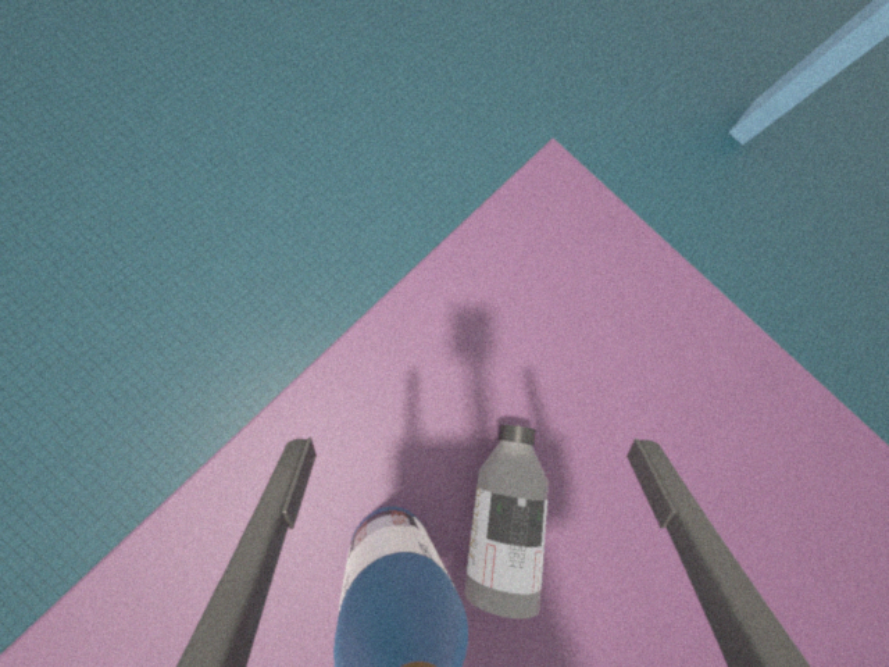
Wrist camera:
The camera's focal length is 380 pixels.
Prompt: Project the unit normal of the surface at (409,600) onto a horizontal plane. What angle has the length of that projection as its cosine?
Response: roughly 25°

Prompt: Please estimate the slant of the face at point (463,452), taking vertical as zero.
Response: roughly 90°

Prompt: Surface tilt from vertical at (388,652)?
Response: roughly 25°

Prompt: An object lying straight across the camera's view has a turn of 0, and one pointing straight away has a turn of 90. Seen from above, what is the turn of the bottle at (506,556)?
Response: roughly 81°

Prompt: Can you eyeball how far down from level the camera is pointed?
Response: roughly 73°

